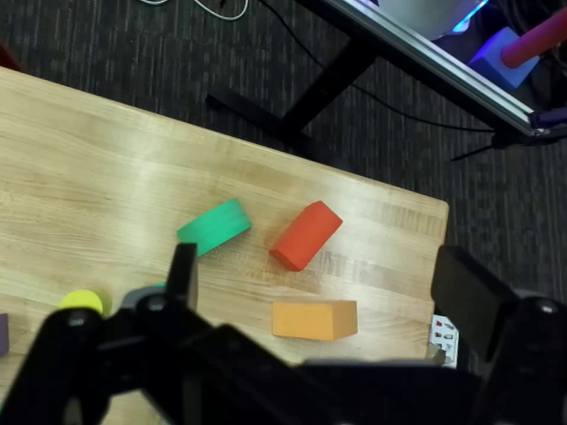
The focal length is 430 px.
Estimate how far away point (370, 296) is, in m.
0.516
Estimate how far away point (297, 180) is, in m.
0.519
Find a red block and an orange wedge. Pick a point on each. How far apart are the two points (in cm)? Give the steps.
Red block: pixel (307, 236), depth ≈ 46.9 cm
Orange wedge: pixel (313, 320), depth ≈ 46.1 cm
Difference in the image plane ≈ 8.9 cm
Depth difference = 46.9 − 46.1 = 0.8 cm
Distance = √(difference in the image plane² + depth difference²) = √(8.9² + 0.8²) = 8.9 cm
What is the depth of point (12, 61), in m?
1.128
